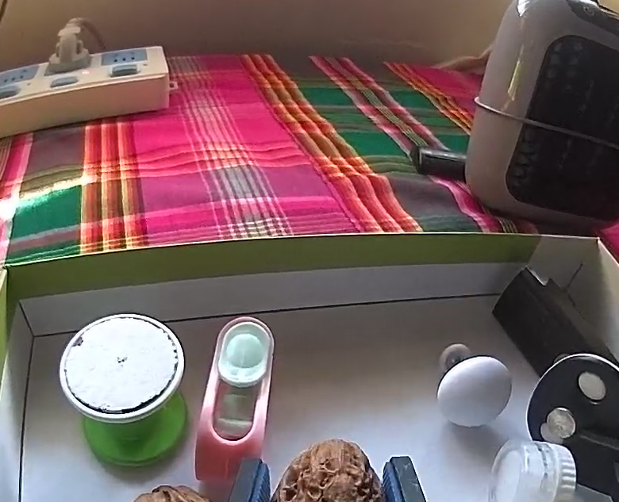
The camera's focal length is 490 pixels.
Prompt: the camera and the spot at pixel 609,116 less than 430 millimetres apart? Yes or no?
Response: yes

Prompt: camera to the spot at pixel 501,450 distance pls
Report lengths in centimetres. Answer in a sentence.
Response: The distance from the camera to the spot at pixel 501,450 is 13.6 centimetres.

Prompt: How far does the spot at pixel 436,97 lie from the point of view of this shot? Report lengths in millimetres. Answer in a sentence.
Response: From where the picture was taken, the spot at pixel 436,97 is about 408 millimetres away.

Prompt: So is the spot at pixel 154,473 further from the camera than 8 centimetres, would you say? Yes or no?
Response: yes

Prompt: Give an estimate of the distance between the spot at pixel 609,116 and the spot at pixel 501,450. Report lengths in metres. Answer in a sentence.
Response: Measured in 3D, the distance from the spot at pixel 609,116 to the spot at pixel 501,450 is 0.186 metres.

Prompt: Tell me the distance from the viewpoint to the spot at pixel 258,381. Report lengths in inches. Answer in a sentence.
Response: The spot at pixel 258,381 lies at roughly 5.2 inches from the camera.

